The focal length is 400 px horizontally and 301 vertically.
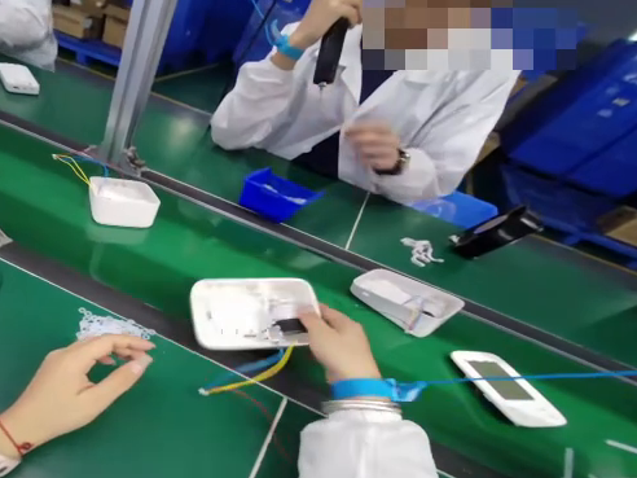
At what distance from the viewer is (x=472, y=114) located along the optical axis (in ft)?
3.157

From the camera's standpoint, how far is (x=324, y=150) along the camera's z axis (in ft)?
3.306

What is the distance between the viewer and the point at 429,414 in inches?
20.53

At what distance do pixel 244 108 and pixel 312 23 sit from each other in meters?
0.181

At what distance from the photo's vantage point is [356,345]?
39.7 centimetres

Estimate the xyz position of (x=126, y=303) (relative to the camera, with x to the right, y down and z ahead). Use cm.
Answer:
(-20.8, 9.3, 41.9)

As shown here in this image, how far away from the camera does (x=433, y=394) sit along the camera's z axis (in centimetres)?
55.2

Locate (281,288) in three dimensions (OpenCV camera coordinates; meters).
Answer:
(-0.037, 0.070, 0.457)

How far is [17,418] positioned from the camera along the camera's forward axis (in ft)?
0.663

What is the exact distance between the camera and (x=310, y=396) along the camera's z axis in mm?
426

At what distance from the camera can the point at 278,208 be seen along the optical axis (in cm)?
71.6

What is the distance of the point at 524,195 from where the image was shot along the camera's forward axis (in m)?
5.651

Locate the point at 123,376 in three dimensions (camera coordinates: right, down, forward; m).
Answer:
(-0.129, 0.129, 0.250)

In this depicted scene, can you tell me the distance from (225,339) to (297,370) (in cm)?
9.4

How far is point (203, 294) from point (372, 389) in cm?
18.7
